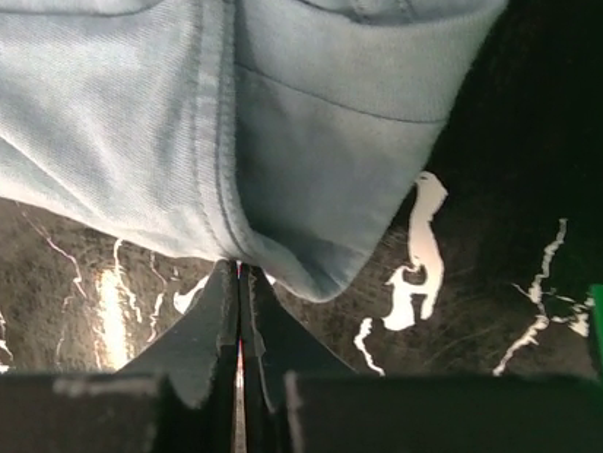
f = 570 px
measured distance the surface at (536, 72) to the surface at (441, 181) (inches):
1.3
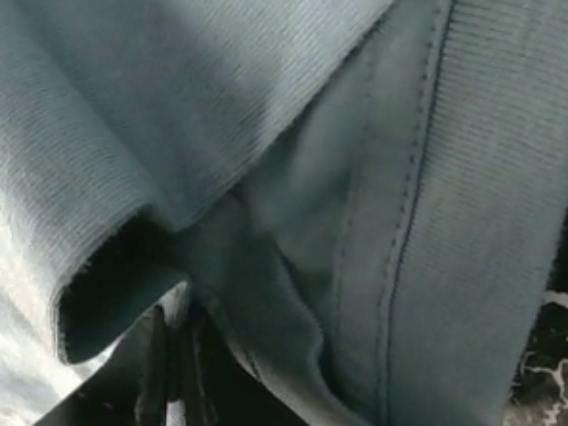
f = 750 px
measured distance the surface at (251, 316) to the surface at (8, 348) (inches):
5.1
